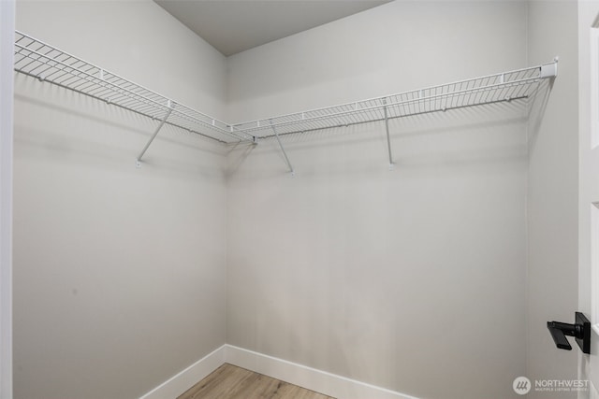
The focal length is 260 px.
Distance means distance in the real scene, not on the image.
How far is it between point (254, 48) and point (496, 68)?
1646mm

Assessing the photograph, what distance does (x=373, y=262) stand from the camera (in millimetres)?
1638

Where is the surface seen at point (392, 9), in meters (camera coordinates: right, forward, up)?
(0.58, 1.62, 1.17)

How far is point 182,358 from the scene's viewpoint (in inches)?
69.4

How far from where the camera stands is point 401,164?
5.18 feet

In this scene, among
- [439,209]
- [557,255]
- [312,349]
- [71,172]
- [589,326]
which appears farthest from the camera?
[312,349]

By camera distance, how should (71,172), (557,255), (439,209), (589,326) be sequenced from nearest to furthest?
(589,326) → (557,255) → (71,172) → (439,209)

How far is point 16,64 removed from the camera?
1083 millimetres

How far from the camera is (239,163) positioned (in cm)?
212

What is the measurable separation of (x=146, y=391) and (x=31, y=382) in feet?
1.99

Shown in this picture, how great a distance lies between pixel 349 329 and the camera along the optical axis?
1.70 m

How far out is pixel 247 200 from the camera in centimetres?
208

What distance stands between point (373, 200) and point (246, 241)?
3.39 feet

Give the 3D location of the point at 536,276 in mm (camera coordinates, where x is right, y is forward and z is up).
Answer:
(1056, 1169, -341)

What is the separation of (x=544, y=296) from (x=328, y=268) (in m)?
1.06

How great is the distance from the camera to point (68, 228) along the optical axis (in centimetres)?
123

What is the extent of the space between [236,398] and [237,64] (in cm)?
244

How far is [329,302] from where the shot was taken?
1.76 metres

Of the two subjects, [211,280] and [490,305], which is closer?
[490,305]

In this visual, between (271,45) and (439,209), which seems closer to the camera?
(439,209)

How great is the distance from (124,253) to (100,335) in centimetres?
42

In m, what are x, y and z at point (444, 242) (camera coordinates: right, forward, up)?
(0.81, 1.46, -0.24)

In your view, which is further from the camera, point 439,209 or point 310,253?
point 310,253
